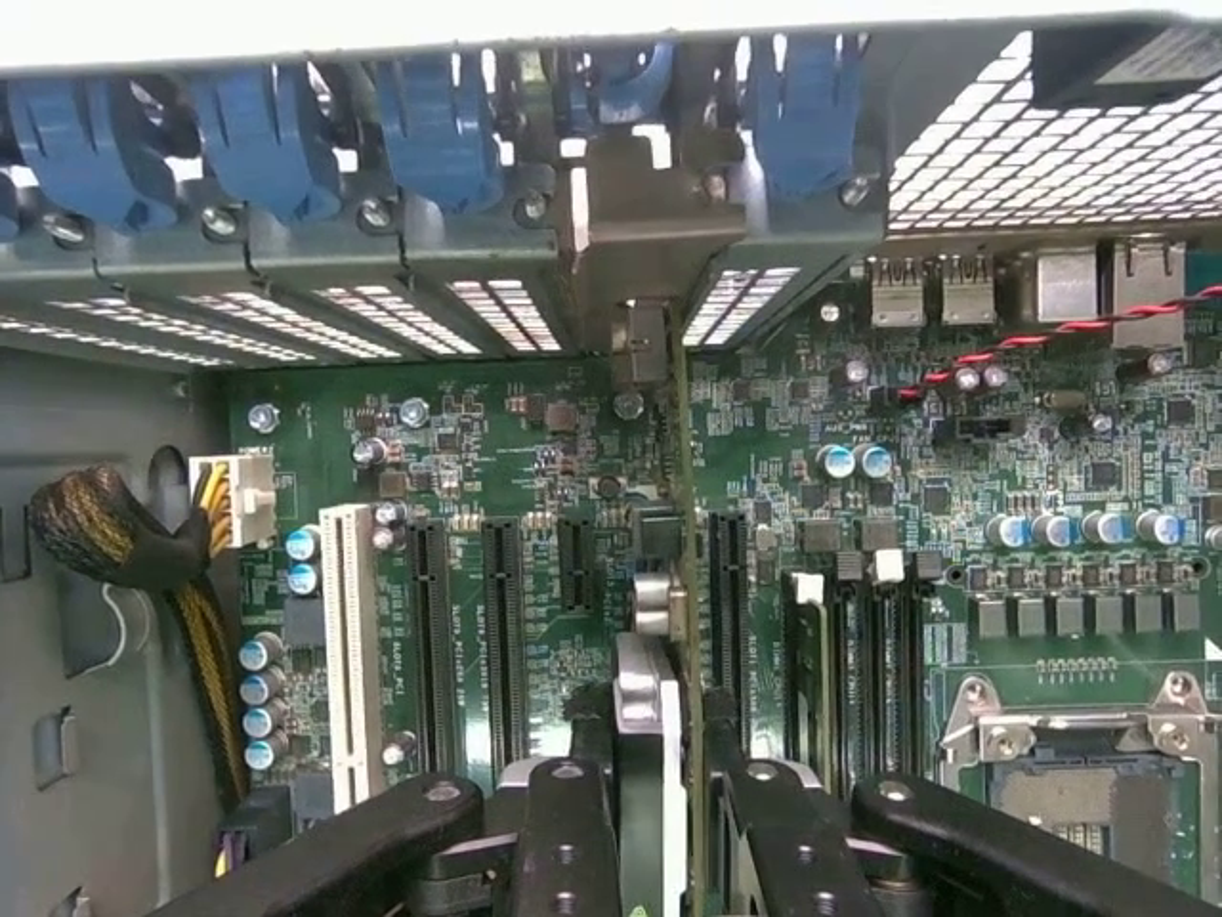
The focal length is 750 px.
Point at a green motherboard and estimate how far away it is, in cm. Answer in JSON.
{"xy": [537, 440], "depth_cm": 20.6}
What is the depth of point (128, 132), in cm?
8.5
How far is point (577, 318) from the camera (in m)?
0.146
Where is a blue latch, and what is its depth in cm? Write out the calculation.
Location: (440, 132)
Edges: (387, 145), (490, 123)
Size in the image = sqrt((490 - 387)^2 + (145 - 123)^2) = 105 px
Real size ≈ 1.2 cm
Depth = focal length * real size / size in the image = 750 * 1.2 / 105 = 8.6 cm
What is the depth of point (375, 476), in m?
0.207
